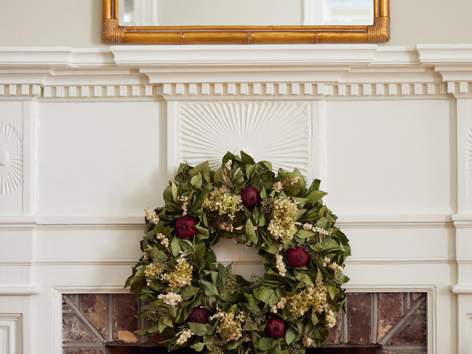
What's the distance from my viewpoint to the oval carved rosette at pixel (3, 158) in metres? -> 1.45 m
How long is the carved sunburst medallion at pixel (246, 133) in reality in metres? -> 0.37 m
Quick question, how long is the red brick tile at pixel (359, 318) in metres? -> 0.15 m
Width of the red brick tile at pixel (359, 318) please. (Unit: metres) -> 0.06 m
